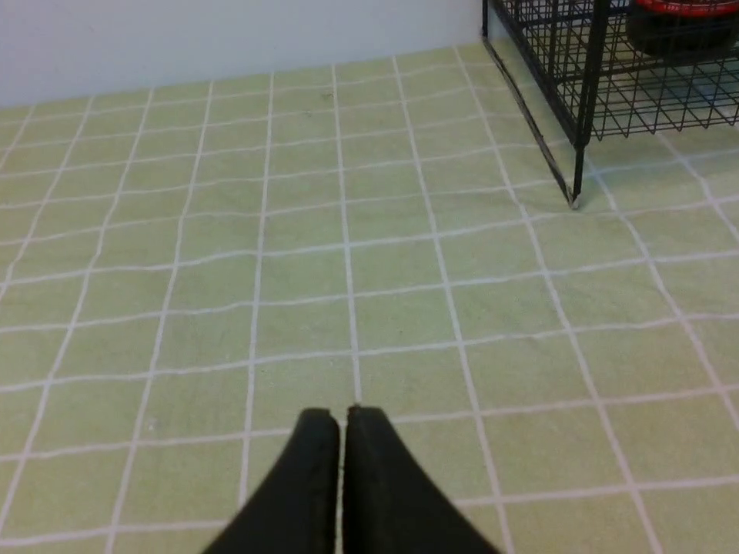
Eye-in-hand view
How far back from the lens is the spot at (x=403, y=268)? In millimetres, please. 365 mm
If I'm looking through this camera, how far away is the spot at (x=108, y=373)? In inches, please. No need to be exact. 13 in
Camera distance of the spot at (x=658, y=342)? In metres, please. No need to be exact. 0.32 m
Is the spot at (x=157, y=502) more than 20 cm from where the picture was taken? yes
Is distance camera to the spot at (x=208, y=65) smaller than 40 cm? no
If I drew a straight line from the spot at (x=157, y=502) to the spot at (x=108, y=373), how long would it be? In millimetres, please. 80 mm
